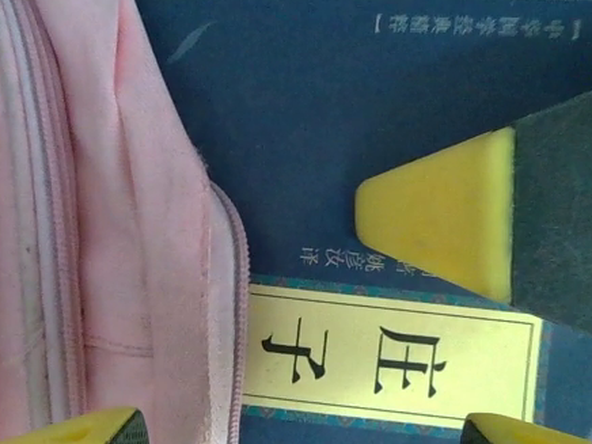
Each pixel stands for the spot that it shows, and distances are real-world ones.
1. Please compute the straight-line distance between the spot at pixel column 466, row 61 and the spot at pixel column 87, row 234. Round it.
About 4 inches, straight-line.
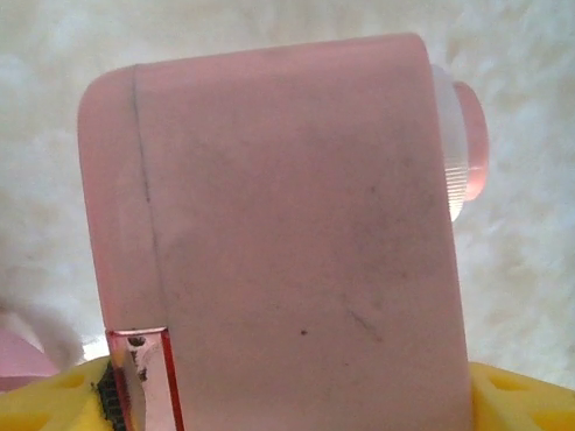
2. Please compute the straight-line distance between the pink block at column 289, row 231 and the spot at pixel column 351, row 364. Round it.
About 1 inch, straight-line.
